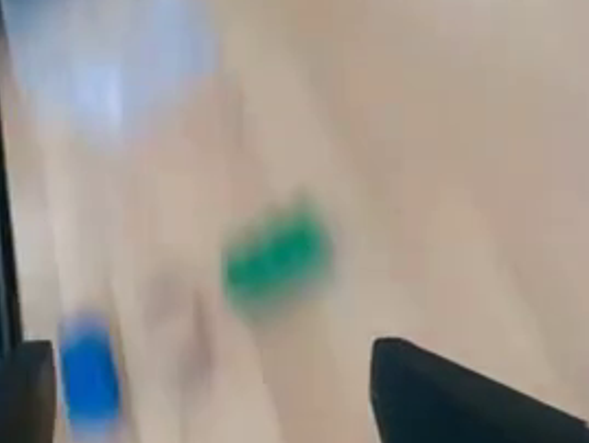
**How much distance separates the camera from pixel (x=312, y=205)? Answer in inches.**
It's roughly 17.3in from the lens.

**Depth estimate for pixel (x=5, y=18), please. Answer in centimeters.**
About 69.9cm.

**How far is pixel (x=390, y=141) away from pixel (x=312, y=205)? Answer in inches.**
~2.3in

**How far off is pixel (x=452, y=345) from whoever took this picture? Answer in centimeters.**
It's 37.0cm away.

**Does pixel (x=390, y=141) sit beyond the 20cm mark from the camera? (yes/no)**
yes

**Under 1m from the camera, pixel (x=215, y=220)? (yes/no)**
yes

